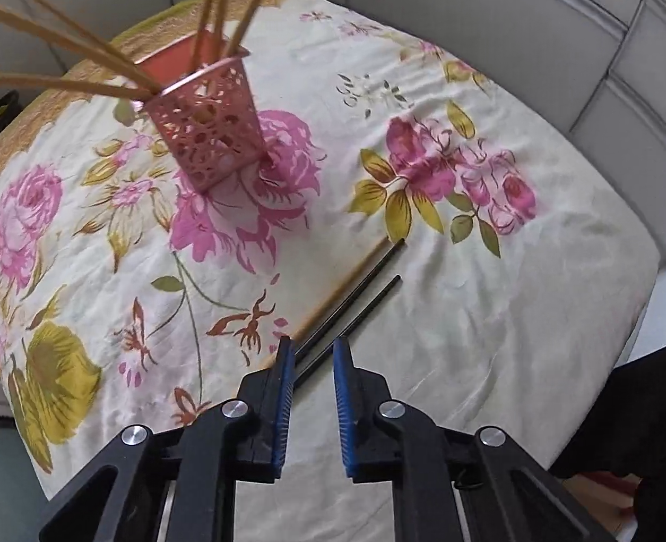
**Estimate the distance between the camera and the spot at pixel <46, 352>.**
0.189 m

**Can you estimate how far the spot at pixel <386, 18> is from the spot at pixel <46, 352>?**
1.031 m

**Which sits closer to the camera, the spot at pixel <572, 385> or the spot at pixel <386, 18>, in this frame?**
the spot at pixel <572, 385>

**Need to know if the spot at pixel <457, 407> is further from the camera than the spot at pixel <264, 219>.**
no

**The spot at pixel <558, 356> and the spot at pixel <243, 178>: which of them is farther from the lens?**
the spot at pixel <243, 178>

